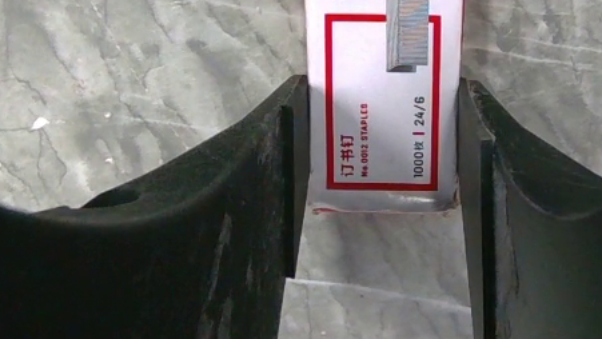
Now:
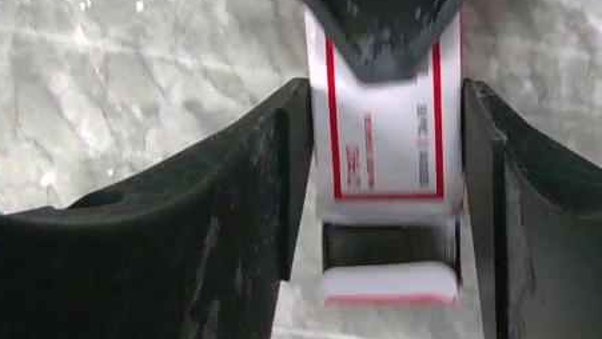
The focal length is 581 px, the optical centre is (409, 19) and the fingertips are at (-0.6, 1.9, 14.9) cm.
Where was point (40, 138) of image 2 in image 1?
[33, 79]
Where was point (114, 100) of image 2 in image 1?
[112, 39]
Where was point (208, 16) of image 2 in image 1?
out of view
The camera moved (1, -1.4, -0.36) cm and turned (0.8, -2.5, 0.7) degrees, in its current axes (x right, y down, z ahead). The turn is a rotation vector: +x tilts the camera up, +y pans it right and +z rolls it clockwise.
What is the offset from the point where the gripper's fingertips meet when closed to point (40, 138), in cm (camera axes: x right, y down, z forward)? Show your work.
In image 1: (33, 79)
Lens distortion: small
Without the rotation = (33, 79) rotated by (-0.8, 2.5, -0.7) degrees = (68, 90)
Disparity in y = 90 − 138 = -48 px
Pixels from centre = 90 − 19 = 71 px
Depth = (focal length × move down − pixels from centre × move ahead) ÷ disparity = (581 × (-1.4) − 71 × (-0.36)) ÷ (-48) = (-813.4 − (-25.56)) ÷ (-48) = -787.84 ÷ (-48) = 16.4 cm
Right of the camera = (x − centre x) × depth ÷ focal length = (40 − 409) × 16.4 ÷ 581 = -10.4 cm
Down from the camera = (y − centre y) × depth ÷ focal length = (138 − 19) × 16.4 ÷ 581 = 3.4 cm
Offset = (right, down, depth) − fingertips = (-10.4, 3.4, 16.4) − (-0.6, 1.9, 14.9) = (-9.8, 1.5, 1.5) cm
Would closing now pinch that exact spot? no
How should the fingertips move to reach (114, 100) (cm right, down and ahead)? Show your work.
In image 1: (112, 39)
Lens distortion: small
Without the rotation = (112, 39) rotated by (-0.8, 2.5, -0.7) degrees = (143, 50)
Disparity in y = 50 − 100 = -50 px
Pixels from centre = 50 − 19 = 31 px
Depth = (focal length × move down − pixels from centre × move ahead) ÷ disparity = (581 × (-1.4) − 31 × (-0.36)) ÷ (-50) = (-813.4 − (-11.16)) ÷ (-50) = -802.24 ÷ (-50) = 16.0 cm
Right of the camera = (x − centre x) × depth ÷ focal length = (114 − 409) × 16.0 ÷ 581 = -8.1 cm
Down from the camera = (y − centre y) × depth ÷ focal length = (100 − 19) × 16.0 ÷ 581 = 2.2 cm
Offset = (right, down, depth) − fingertips = (-8.1, 2.2, 16.0) − (-0.6, 1.9, 14.9) = (-7.5, 0.3, 1.1) cm
Would closing now pinch that exact spot? no
